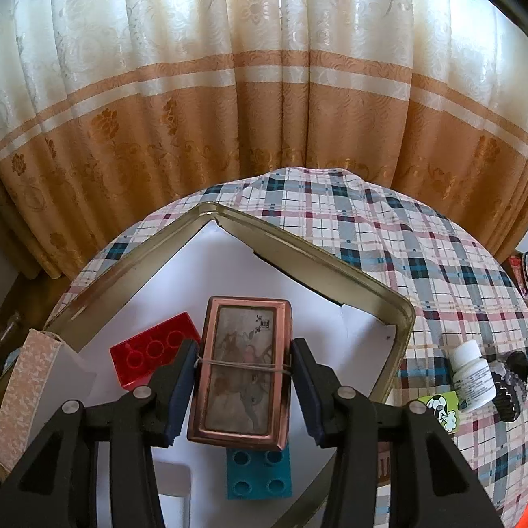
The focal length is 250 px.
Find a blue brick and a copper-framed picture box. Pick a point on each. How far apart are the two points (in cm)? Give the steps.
Blue brick: pixel (256, 475), depth ≈ 9.0 cm
Copper-framed picture box: pixel (242, 393), depth ≈ 9.9 cm
Offset in the image plane ≈ 4.4 cm
Depth offset = 9.9 - 9.0 = 0.9 cm
Total distance = √(offset in the image plane² + depth offset²) = √(4.4² + 0.9²) = 4.5 cm
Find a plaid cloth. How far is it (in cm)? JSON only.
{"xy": [398, 228], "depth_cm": 24.1}
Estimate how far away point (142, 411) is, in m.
0.068
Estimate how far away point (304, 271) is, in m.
0.199
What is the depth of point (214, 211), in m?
0.221
